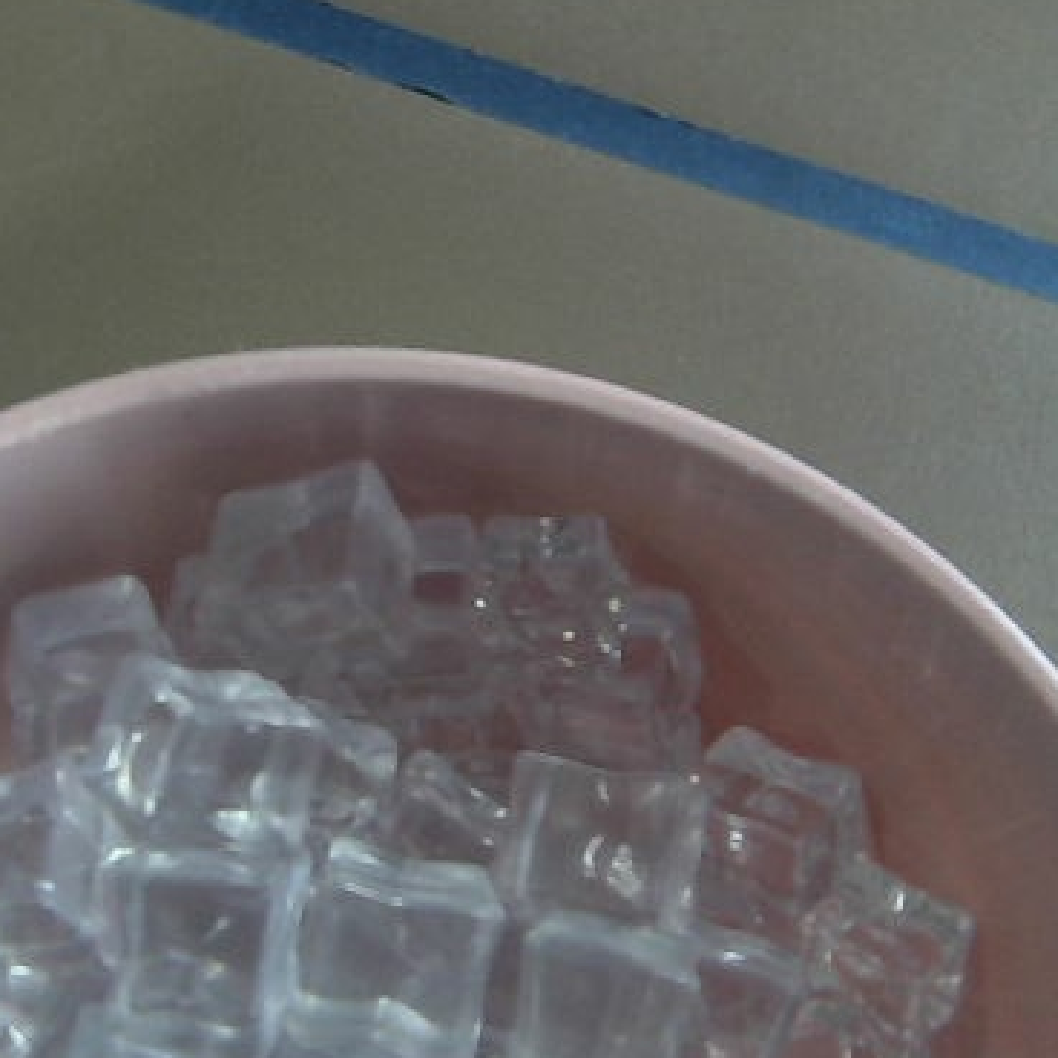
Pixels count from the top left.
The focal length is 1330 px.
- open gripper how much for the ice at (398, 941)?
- Best guess: 2.6 cm.
